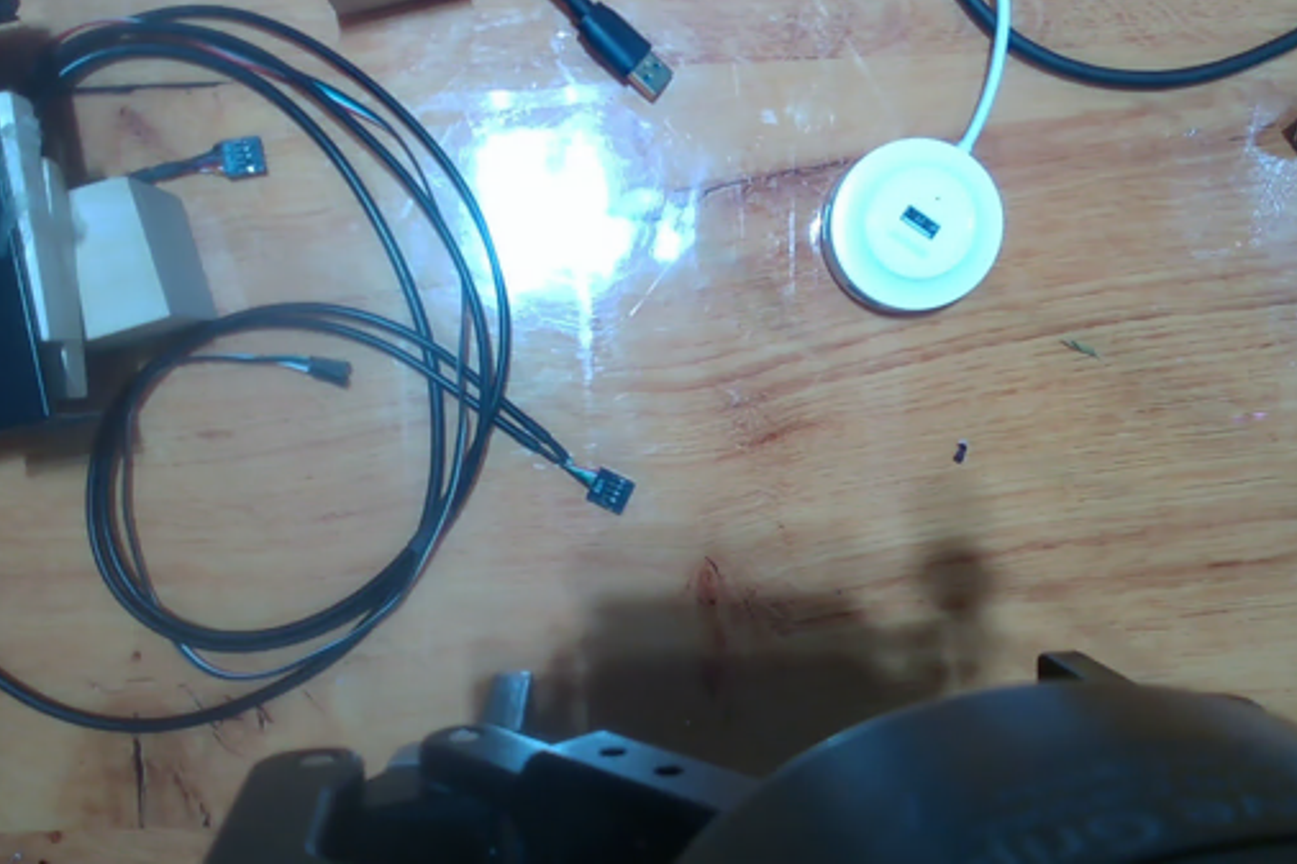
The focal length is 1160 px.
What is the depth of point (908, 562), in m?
0.427
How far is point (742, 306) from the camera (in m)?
0.425
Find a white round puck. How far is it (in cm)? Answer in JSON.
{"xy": [911, 214], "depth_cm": 40.2}
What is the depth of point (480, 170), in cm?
42.4
